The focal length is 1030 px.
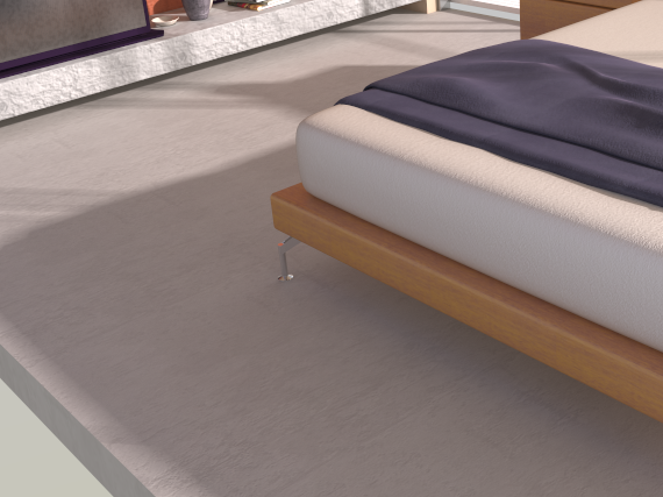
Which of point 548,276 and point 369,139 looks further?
point 369,139

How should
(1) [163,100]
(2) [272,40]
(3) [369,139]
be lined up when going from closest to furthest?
(3) [369,139] → (1) [163,100] → (2) [272,40]

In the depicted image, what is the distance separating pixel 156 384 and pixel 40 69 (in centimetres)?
265

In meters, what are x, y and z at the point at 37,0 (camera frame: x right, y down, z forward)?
(-1.43, -1.21, 5.01)

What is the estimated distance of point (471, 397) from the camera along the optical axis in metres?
2.75

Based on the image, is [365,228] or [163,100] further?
[163,100]

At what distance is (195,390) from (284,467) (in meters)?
0.45

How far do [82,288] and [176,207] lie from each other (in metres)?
0.66

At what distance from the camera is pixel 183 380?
296 centimetres

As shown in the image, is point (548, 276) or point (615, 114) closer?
point (548, 276)

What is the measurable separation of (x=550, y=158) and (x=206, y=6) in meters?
3.46

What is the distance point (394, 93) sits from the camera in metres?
3.26

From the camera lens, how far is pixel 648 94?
290 centimetres

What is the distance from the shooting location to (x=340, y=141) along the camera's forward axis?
301cm

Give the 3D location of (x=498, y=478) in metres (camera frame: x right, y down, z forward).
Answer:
(0.39, 0.54, 2.45)

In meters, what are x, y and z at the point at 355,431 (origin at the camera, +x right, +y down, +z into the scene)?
(0.06, 0.47, 2.67)

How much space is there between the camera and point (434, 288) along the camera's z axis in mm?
2779

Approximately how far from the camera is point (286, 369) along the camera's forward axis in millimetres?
2956

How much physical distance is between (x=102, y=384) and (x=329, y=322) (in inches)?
27.2

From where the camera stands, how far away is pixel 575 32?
147 inches

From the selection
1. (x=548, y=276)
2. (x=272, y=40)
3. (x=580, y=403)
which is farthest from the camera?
(x=272, y=40)

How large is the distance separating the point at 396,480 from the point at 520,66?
147cm

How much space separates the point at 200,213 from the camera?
399 cm
